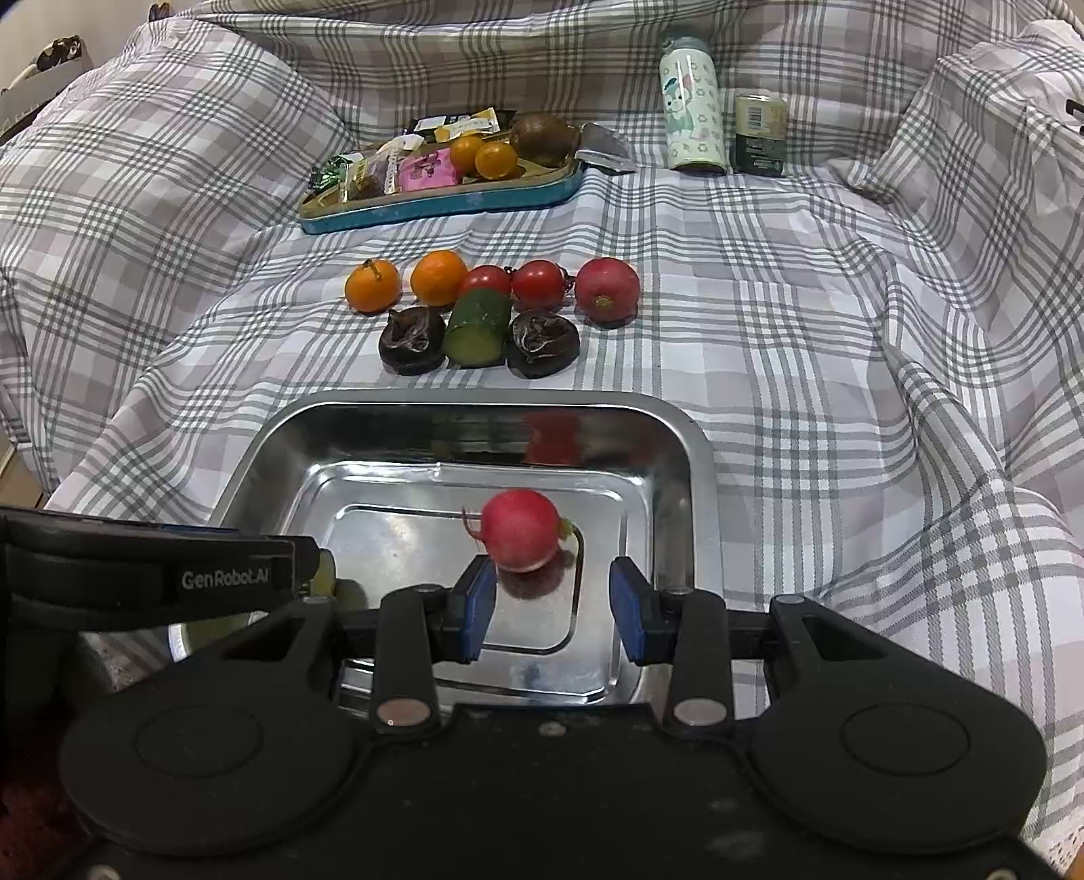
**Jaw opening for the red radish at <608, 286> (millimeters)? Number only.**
39

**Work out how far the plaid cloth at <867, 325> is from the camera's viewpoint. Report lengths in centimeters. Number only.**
29.0

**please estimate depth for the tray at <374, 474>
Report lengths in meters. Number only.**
0.272

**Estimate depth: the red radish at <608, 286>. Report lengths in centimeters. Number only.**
28.5

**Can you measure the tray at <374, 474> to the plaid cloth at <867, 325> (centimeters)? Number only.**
32.9

